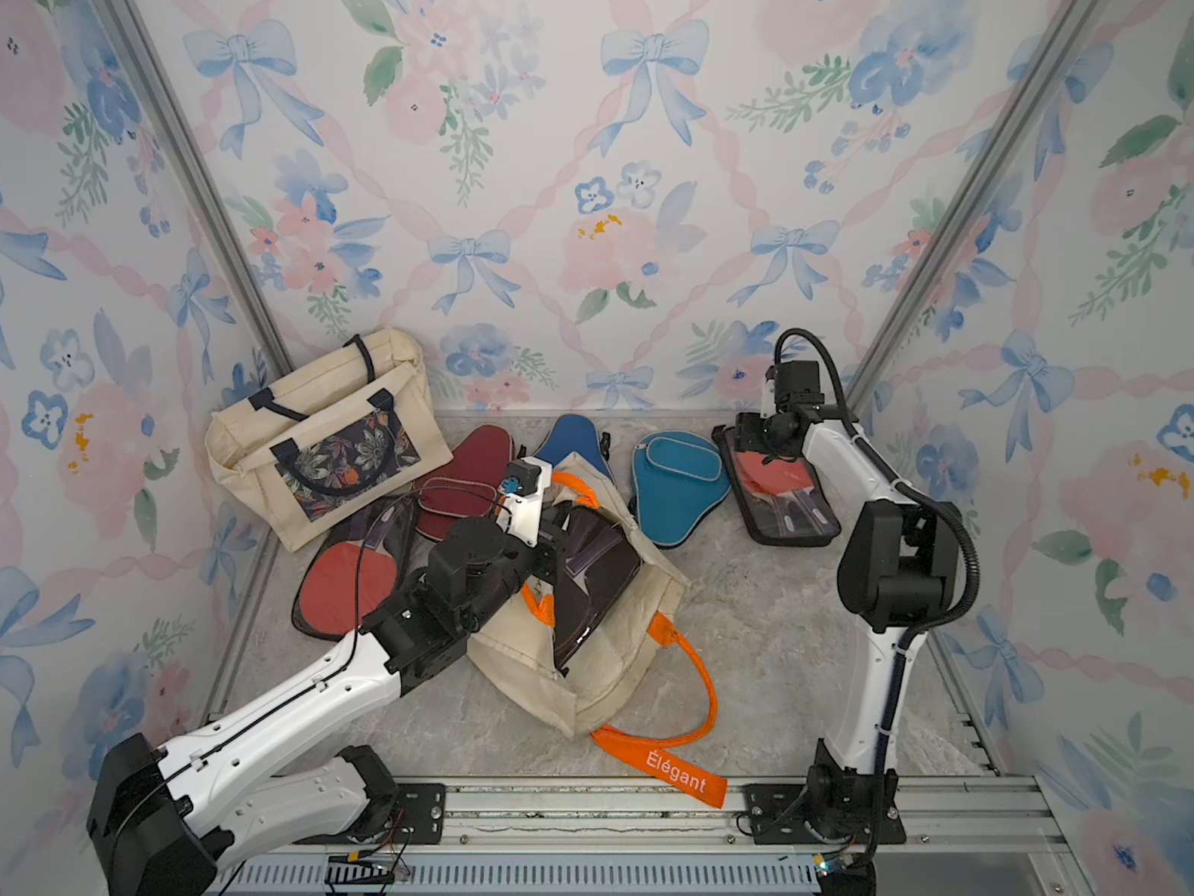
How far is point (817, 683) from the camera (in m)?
0.875
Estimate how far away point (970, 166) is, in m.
0.862
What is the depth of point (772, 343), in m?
1.130
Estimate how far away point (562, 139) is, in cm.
84.7
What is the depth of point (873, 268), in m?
1.006
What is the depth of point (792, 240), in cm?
96.7
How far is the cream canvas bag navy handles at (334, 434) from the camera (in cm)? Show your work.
True size ≈ 26.1 cm
Opposite edges: (295, 372), (374, 497)
Size in the image = √((374 − 295)² + (497 − 372)²) = 148 px
Focal length ≈ 560 px
Distance = focal length × true size / size in the image = 560 × 26.1 / 148 = 98.8 cm
